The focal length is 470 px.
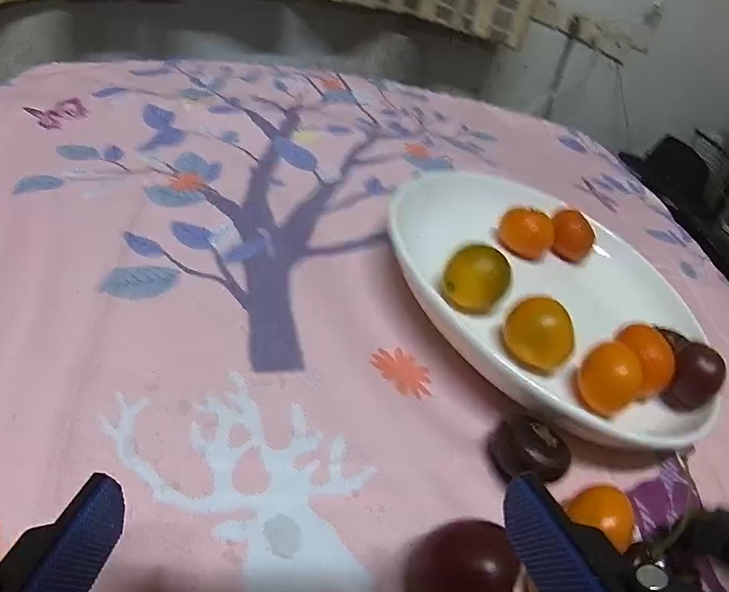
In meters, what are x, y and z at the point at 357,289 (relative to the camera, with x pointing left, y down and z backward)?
(0.004, -0.004, -0.265)

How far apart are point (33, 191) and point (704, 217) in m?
1.383

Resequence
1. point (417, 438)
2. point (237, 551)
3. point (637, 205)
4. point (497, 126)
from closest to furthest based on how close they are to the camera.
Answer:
1. point (237, 551)
2. point (417, 438)
3. point (637, 205)
4. point (497, 126)

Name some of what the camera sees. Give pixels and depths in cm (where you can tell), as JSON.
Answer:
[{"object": "white plate", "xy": [472, 312]}, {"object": "dark plum", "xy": [463, 571], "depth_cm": 12.7}, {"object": "pink table", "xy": [52, 320], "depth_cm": 18.8}]

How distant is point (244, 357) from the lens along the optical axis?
0.672 feet

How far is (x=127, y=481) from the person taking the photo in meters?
0.146

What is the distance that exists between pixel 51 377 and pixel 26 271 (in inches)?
3.07

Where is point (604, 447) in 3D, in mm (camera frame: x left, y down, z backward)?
(-132, 77, -221)

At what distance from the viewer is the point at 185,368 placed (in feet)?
0.630

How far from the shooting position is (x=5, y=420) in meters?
0.143

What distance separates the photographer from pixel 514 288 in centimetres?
30.5

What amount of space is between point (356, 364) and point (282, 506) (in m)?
0.079

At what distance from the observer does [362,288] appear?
0.873 ft

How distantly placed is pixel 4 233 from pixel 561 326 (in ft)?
1.058

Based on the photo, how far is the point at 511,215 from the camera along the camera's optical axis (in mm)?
332

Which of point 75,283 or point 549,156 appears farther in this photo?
point 549,156

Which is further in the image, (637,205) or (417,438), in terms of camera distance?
(637,205)

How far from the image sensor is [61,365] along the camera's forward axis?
172mm
